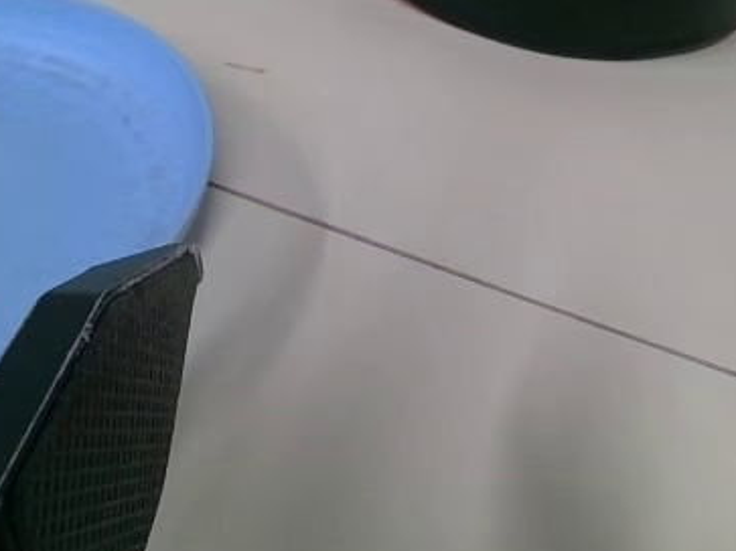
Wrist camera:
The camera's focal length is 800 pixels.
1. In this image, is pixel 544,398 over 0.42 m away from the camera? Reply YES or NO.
NO
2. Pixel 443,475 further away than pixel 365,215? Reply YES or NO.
NO
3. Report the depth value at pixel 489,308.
About 0.212 m
